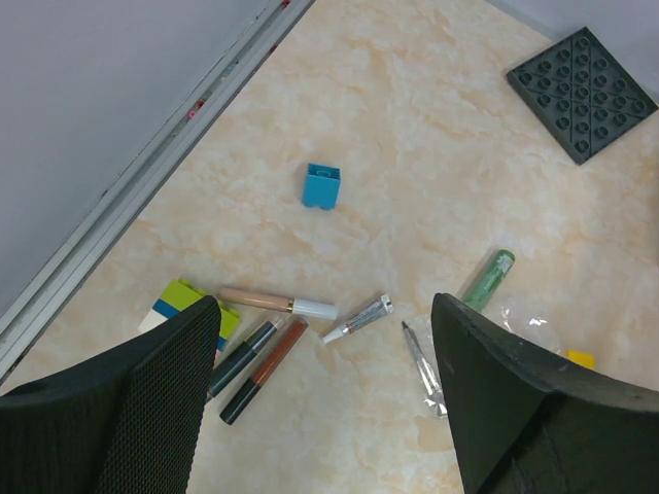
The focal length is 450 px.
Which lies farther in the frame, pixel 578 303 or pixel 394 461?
pixel 578 303

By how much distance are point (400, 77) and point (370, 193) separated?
0.466 ft

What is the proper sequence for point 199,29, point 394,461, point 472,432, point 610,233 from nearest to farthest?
point 472,432, point 394,461, point 199,29, point 610,233

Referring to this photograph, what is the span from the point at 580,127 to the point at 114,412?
536 millimetres

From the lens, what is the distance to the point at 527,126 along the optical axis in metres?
0.49

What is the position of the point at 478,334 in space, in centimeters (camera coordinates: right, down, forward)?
(3.5, 2.1, 10.6)

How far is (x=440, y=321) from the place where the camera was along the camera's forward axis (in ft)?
0.46

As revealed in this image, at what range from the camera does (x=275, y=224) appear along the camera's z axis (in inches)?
16.38

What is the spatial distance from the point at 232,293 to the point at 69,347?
0.14m

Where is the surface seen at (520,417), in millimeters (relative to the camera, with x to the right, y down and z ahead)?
(36, 32, 83)

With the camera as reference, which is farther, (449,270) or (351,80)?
(351,80)

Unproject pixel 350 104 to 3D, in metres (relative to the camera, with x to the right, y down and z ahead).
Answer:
(0.022, -0.148, 0.463)

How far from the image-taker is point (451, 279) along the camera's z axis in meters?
0.42

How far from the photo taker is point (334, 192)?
408mm

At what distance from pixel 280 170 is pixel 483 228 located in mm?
209

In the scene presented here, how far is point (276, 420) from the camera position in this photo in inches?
14.59

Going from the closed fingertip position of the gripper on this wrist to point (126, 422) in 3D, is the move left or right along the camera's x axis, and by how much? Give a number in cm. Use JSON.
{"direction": "left", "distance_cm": 3.4}

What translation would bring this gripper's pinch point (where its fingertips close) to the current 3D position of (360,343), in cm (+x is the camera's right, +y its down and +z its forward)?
(2.9, 6.7, 24.9)

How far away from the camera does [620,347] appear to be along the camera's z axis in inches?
16.92

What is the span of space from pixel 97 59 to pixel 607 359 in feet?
1.69

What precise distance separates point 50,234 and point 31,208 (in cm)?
4.2

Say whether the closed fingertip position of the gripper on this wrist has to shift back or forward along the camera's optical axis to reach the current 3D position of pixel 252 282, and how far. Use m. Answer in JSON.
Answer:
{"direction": "forward", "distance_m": 0.249}

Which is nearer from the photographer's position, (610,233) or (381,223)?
(381,223)

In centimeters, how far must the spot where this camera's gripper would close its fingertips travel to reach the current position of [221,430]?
26.5

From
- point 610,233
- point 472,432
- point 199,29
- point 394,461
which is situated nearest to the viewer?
point 472,432

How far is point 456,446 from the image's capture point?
0.402ft

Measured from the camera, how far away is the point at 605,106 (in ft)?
1.64
